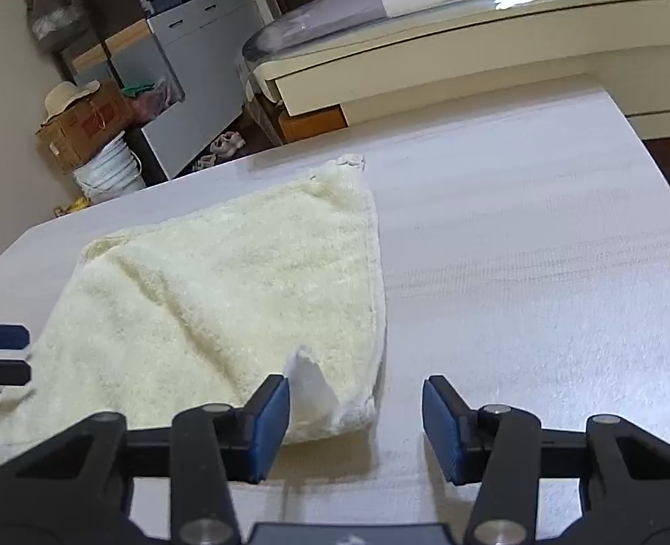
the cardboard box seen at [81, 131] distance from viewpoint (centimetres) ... 194.7
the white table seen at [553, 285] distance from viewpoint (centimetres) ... 20.6
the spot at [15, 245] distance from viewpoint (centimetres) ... 65.9
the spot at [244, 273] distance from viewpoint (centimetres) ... 31.0
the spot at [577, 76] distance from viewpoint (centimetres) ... 37.8
